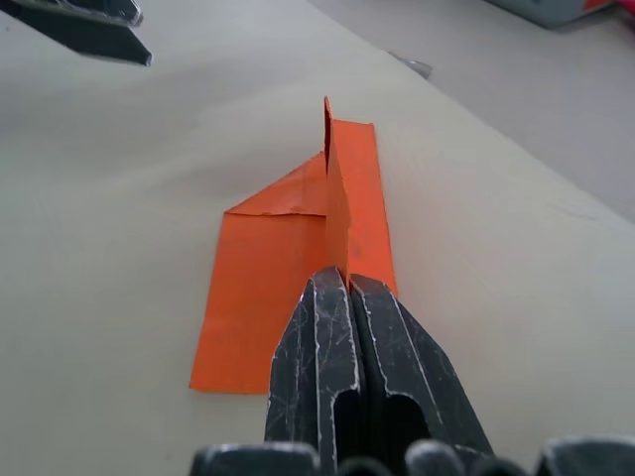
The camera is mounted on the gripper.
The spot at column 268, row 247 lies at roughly 16.1 centimetres from the camera.
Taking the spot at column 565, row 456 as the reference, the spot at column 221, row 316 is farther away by 10.0 centimetres.
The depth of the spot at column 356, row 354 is 6.4 centimetres.
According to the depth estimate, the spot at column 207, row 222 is 17.8 centimetres from the camera.
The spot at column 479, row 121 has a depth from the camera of 24.2 centimetres.
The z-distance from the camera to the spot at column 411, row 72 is 28.2 centimetres.
